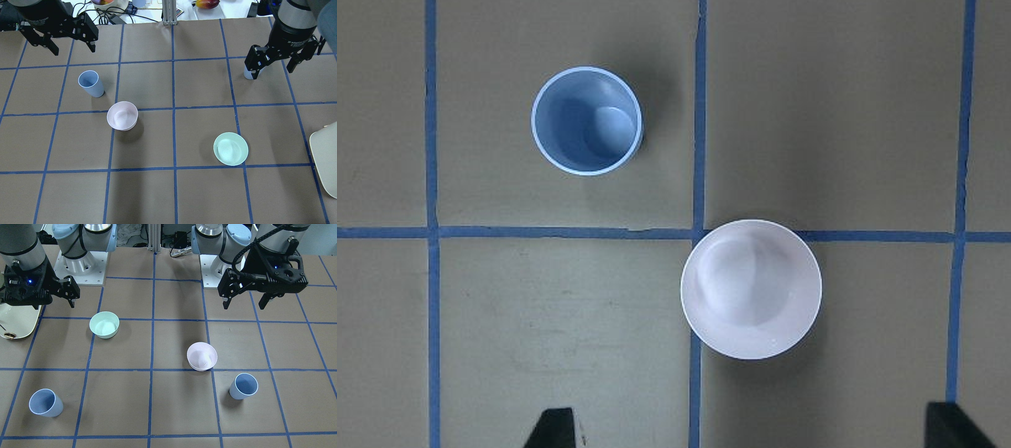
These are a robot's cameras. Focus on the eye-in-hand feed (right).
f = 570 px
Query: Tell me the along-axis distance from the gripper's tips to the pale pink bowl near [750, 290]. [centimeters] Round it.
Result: 36 cm.
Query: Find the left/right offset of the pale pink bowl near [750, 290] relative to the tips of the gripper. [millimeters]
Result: Right by 30 mm.
